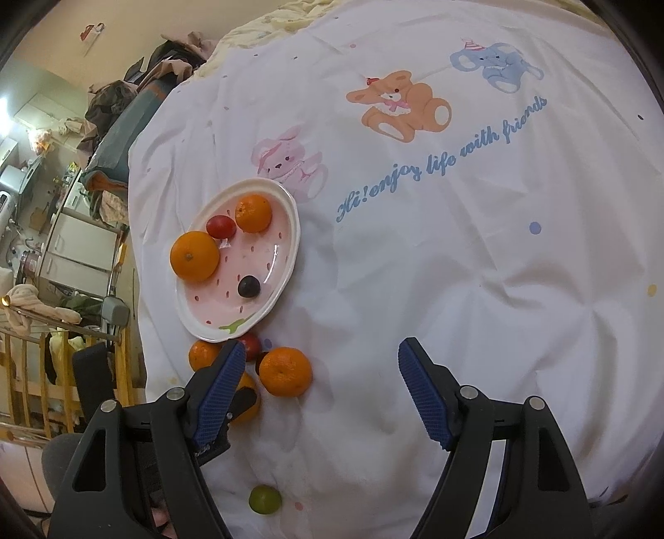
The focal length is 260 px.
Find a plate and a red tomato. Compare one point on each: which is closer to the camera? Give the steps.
Plate: pixel (213, 311), depth ≈ 28.3 cm
Red tomato: pixel (252, 343), depth ≈ 23.2 cm
Depths: 23.2 < 28.3
Answer: red tomato
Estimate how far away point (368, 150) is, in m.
0.23
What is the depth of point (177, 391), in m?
0.07
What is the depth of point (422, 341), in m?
0.17
